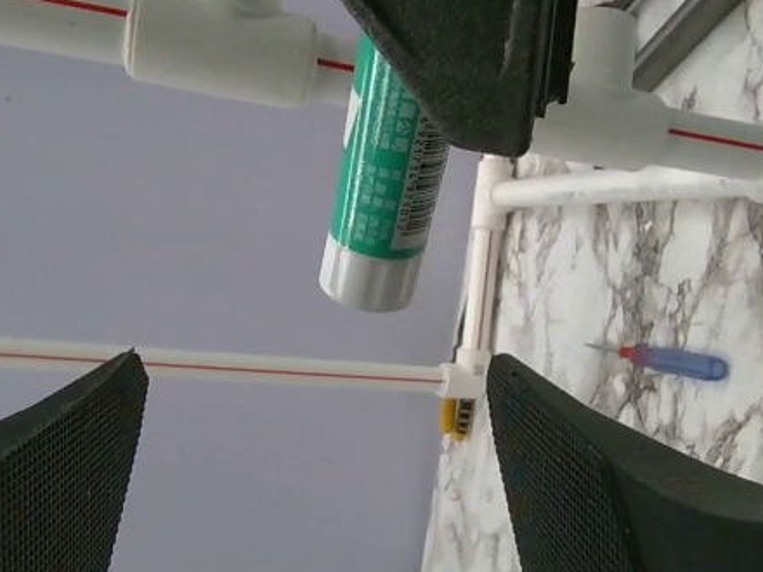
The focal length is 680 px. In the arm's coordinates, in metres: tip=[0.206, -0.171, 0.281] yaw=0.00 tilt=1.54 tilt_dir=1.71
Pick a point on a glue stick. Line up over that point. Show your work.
Glue stick: at (394, 160)
Going straight down, the gripper lands: right of the image
Offset right in the image ≈ 0.052 m (measured in the arm's xy plane; from this camera angle, the point appears left of the landing spot)
Offset up in the image ≈ 0.015 m
Image right, in the arm's axes = (cos(yaw), sin(yaw)) = (cos(0.00), sin(0.00)) = (1.000, 0.000)
Image up, in the arm's axes = (-sin(yaw), cos(yaw)) = (0.000, 1.000)
Move = offset right * image right + offset up * image up = 0.052 * (1.000, 0.000) + 0.015 * (0.000, 1.000) = (0.052, 0.015) m
Target = tip + move = (0.206, -0.171) + (0.052, 0.015) = (0.258, -0.156) m
Length of the move = sqrt(0.052^2 + 0.015^2) = 0.054 m
Lined up to begin with (within 0.02 m)? 0.054 >= 0.02, so no
